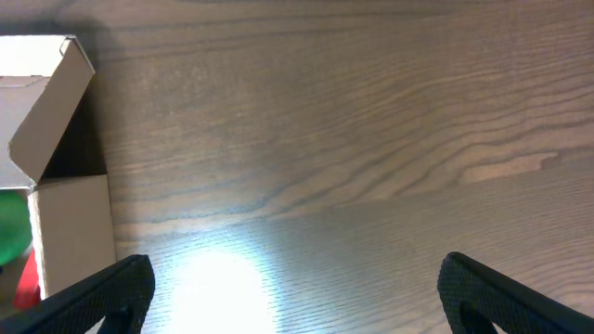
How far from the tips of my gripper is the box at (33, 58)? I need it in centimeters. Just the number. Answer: 34.9
